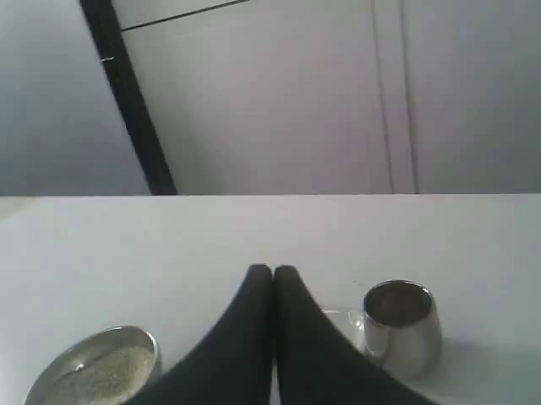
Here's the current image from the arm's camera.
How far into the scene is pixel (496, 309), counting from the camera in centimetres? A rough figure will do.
roughly 49 centimetres

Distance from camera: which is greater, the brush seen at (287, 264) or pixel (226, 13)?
not in view

